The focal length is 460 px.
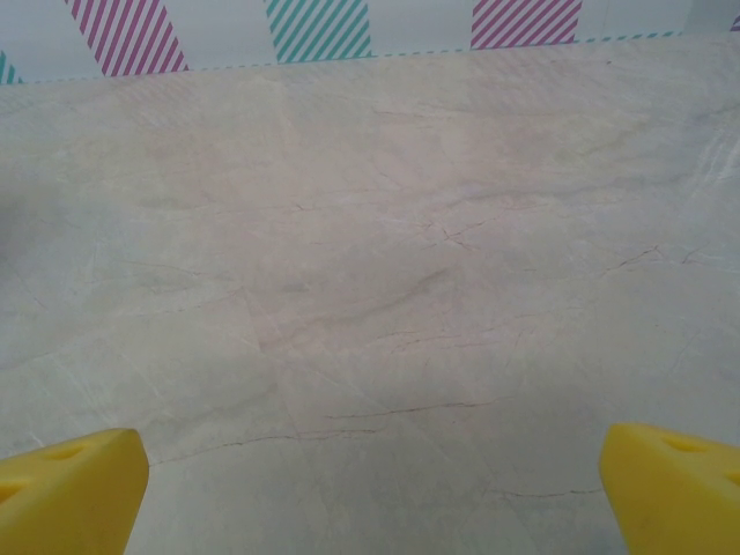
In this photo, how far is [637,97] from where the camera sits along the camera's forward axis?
0.305 m

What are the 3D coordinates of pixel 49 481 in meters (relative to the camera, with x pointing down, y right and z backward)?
(0.031, -0.049, -0.070)

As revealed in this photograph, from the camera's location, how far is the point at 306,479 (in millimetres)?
163

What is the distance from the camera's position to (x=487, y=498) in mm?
153

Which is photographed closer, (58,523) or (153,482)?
(58,523)

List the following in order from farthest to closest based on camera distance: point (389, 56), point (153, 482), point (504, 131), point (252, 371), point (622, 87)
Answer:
point (389, 56), point (622, 87), point (504, 131), point (252, 371), point (153, 482)

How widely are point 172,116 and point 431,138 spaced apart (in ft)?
0.670

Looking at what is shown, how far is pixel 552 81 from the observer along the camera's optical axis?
1.083 ft

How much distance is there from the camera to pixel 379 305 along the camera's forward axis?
0.692ft

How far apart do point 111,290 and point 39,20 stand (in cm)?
33.4

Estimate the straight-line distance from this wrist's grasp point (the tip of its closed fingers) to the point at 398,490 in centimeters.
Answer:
7.6

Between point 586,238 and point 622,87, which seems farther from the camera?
point 622,87

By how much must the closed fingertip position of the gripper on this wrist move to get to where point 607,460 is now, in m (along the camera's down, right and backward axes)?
(0.002, 0.048, 0.001)

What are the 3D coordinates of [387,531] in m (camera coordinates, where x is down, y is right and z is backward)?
(0.083, 0.008, -0.149)

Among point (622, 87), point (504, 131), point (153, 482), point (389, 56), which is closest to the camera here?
point (153, 482)

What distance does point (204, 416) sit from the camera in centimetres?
18.3

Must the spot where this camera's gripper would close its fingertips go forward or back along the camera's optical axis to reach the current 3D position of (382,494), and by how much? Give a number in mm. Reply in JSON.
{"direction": "forward", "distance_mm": 64}

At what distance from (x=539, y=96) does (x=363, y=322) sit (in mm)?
222

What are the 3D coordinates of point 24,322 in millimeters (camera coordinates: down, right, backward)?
(22, -171, -226)

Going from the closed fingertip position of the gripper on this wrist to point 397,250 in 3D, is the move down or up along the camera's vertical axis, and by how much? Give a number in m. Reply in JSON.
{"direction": "up", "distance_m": 0.050}

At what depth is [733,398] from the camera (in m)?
0.167

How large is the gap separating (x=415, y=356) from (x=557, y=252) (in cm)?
9.1

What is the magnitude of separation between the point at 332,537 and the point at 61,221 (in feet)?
0.819

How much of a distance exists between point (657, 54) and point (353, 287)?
31.1 cm

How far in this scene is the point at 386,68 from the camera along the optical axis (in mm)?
368

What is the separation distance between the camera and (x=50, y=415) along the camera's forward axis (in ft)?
0.624

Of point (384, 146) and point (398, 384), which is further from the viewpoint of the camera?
point (384, 146)
